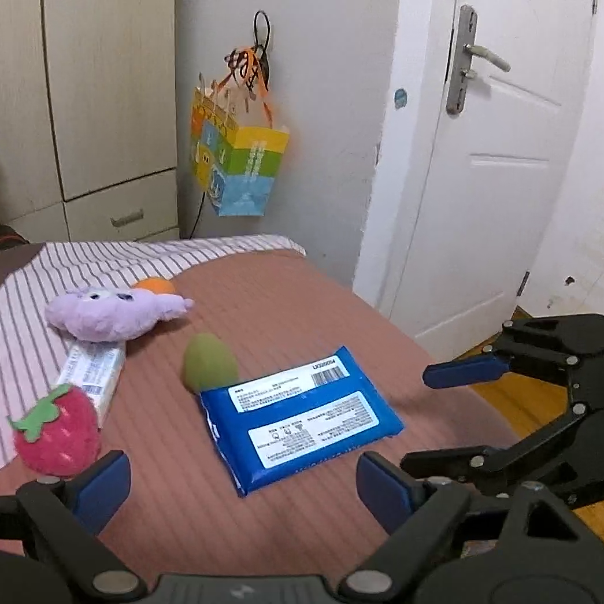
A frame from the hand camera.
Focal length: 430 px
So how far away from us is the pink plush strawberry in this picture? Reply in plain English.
The distance from the camera to the pink plush strawberry comes out to 25.1 cm.
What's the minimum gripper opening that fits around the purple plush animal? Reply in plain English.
Edge to edge, the purple plush animal spans 3.9 cm.
